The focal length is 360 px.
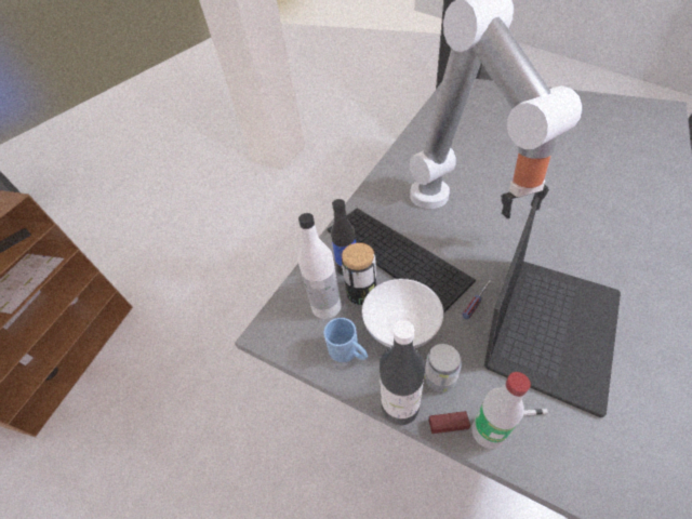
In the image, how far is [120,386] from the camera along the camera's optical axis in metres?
1.72

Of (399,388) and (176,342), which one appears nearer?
(399,388)

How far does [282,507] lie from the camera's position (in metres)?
1.33

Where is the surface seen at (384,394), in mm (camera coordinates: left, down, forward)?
(-68, 240, 650)

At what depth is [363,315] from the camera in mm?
824

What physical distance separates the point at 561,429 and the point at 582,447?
0.129 feet

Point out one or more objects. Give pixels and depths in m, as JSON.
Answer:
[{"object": "jar", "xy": [359, 271], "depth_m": 0.822}, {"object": "bottle", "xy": [341, 233], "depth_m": 0.879}, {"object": "mug", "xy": [342, 335], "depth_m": 0.865}]

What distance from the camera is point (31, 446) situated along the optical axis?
61.85 inches

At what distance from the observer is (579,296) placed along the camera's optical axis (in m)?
0.87

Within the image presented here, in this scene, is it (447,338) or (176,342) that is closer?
(447,338)

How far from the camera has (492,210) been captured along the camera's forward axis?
1111mm

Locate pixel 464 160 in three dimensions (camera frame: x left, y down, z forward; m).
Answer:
(-0.421, -0.352, 1.295)

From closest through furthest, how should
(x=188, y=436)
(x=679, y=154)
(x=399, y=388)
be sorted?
(x=399, y=388)
(x=679, y=154)
(x=188, y=436)

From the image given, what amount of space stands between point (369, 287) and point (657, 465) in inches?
24.36

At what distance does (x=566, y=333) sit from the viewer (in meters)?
0.81

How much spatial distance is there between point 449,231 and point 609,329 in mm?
449

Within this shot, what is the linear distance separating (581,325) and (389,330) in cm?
42.6

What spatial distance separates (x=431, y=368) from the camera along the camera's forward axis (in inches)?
27.95
